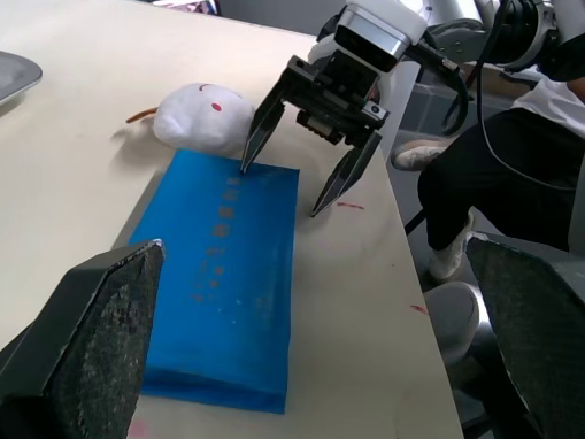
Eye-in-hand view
Comparing the spot at pixel <528, 55> and the spot at pixel <384, 422>, the smaller distance from the camera belongs to the spot at pixel <384, 422>.
In this image, the depth of the spot at pixel <407, 282> is roughly 26.4 centimeters.
The estimated depth of the spot at pixel <135, 322> from the camera is 8.3 centimeters.
The camera is separated from the spot at pixel <555, 54> by 36.2 centimeters.
The spot at pixel <125, 220> lies at a distance from the spot at pixel <555, 54> of about 34.9 centimeters.
Looking through the camera, the spot at pixel <125, 220> is about 25.5 centimeters away.
From the lens, the spot at pixel <200, 297> is about 20.4 centimeters away.
